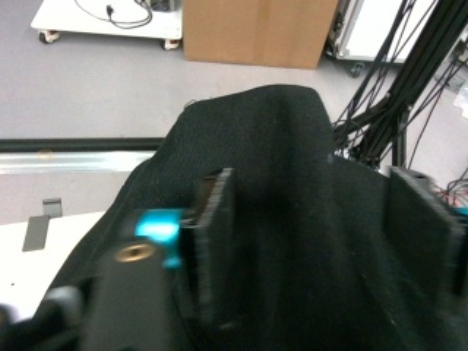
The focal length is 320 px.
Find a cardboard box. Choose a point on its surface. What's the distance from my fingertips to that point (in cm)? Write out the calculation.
Where the fingertips would meet: at (302, 193), depth: about 11.2 cm
Cardboard box: at (250, 32), depth: about 160.3 cm
Forward = object depth - fingertip depth = 160.3 - 11.2 = 149.1 cm
Right of the fingertips: about -14.5 cm
Down from the fingertips: about -72.5 cm
Distance = sqrt(forward^2 + right^2 + down^2) = sqrt(149.1^2 + (-14.5)^2 + (-72.5)^2) = 166.4 cm
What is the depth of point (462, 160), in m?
1.607
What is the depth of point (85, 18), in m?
1.597
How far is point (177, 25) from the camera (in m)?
1.698
